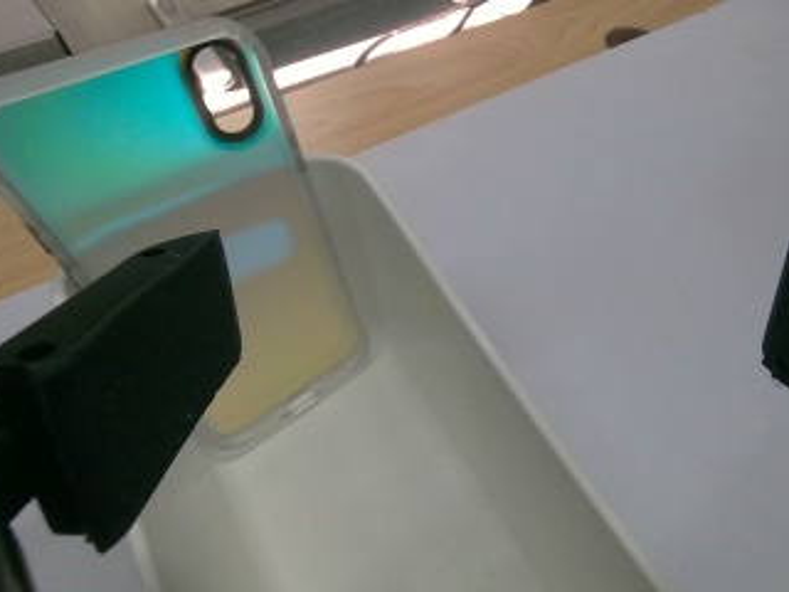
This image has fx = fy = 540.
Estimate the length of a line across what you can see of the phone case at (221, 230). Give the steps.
True size ≈ 14.8 cm
Endpoints: (77, 56), (344, 377)
Size in the image = √((344 − 77)² + (377 − 56)²) = 418 px
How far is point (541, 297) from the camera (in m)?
0.272
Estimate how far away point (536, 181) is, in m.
0.316
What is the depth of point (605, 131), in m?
0.343
